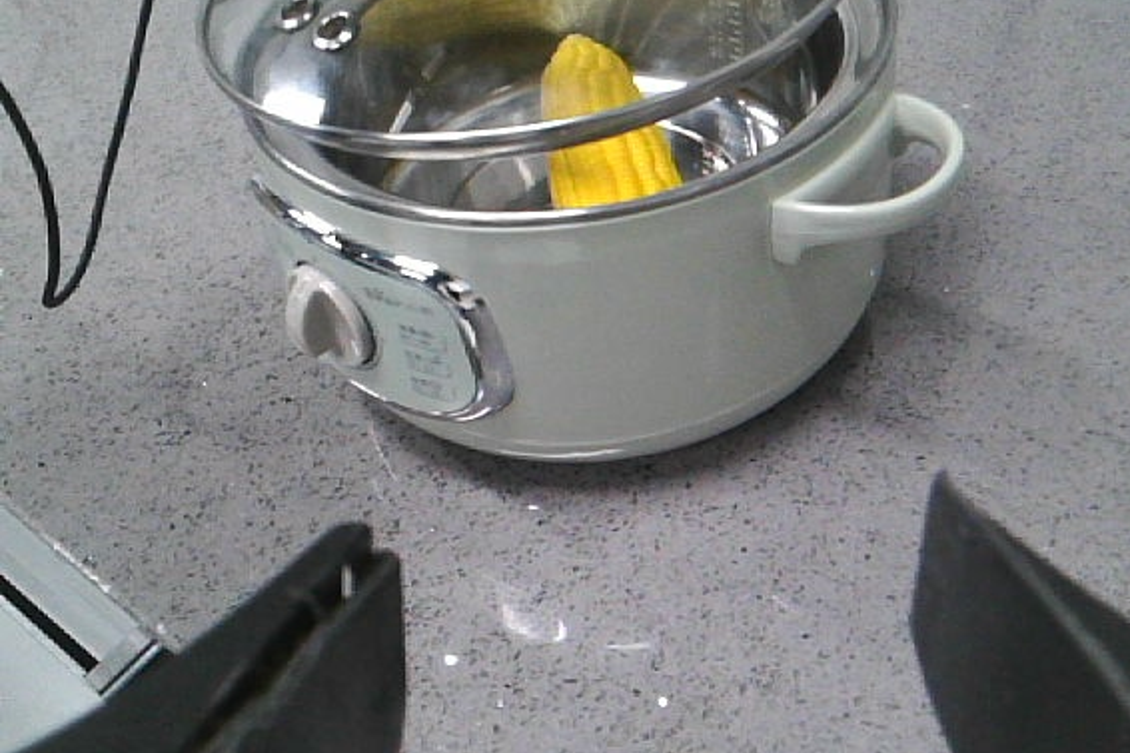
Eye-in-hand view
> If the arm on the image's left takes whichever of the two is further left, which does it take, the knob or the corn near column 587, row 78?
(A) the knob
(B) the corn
(A) the knob
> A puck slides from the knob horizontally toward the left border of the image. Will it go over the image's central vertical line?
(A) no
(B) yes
(A) no
